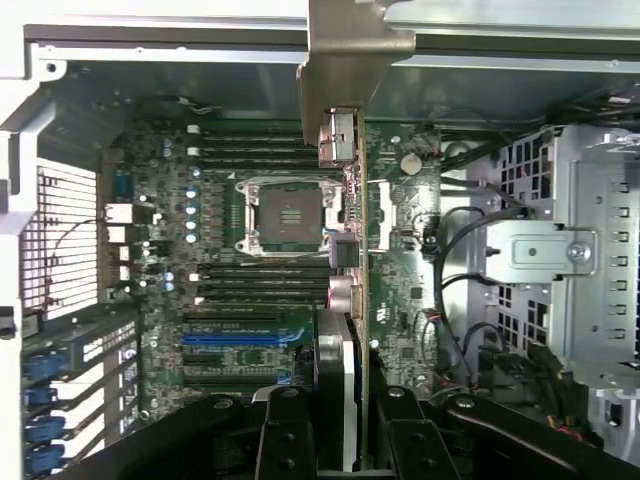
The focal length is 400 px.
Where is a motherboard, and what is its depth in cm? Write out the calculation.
Location: (225, 212)
Endpoints: (108, 267), (430, 270)
Apparent span = √((430 - 108)² + (270 - 267)²) = 322 px
Real span ≈ 29.8 cm
Depth = focal length × real span / apparent span = 400 × 29.8 / 322 = 37.0 cm
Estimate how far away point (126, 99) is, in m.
0.31
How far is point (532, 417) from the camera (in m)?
0.31
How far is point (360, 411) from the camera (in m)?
0.11
